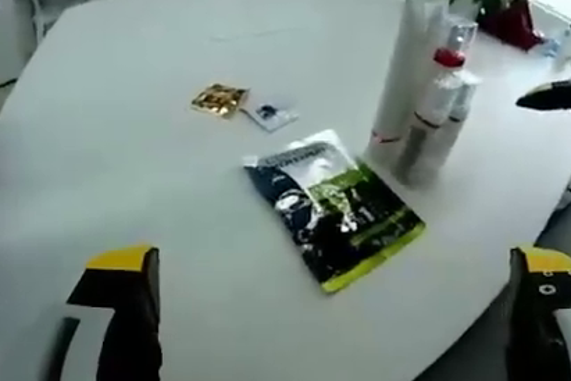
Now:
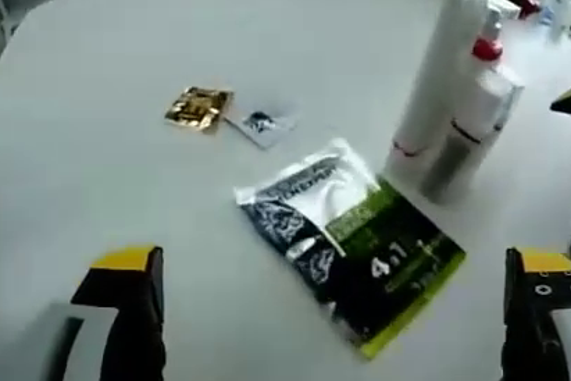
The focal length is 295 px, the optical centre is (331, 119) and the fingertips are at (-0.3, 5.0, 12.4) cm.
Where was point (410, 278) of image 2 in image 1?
[372, 237]
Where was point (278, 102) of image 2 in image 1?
[285, 99]
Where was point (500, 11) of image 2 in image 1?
[461, 27]
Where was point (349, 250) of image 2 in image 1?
[324, 208]
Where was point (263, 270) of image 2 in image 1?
[255, 215]
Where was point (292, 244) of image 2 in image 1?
[281, 198]
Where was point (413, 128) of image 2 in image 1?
[385, 119]
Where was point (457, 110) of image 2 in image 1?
[418, 103]
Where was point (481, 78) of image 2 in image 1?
[437, 78]
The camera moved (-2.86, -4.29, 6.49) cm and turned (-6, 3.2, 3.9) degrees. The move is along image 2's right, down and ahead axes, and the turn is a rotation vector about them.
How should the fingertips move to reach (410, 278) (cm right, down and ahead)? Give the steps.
Match in image 1: (372, 237)
Lens distortion: too large to triangulate
Depth ≈ 19.1 cm
Right of the camera ≈ 5.9 cm
Down from the camera ≈ 11.9 cm
From the fingertips = (right, down, depth) − fingertips = (5.9, 11.9, 19.1) − (-0.3, 5.0, 12.4) = (6.2, 6.9, 6.7) cm
Between the fingers? no
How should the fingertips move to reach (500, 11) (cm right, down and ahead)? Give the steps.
Match in image 1: (461, 27)
Lens distortion: too large to triangulate
Depth ≈ 19.5 cm
Right of the camera ≈ 13.5 cm
Down from the camera ≈ -8.6 cm
From the fingertips = (right, down, depth) − fingertips = (13.5, -8.6, 19.5) − (-0.3, 5.0, 12.4) = (13.8, -13.6, 7.1) cm
Between the fingers? no
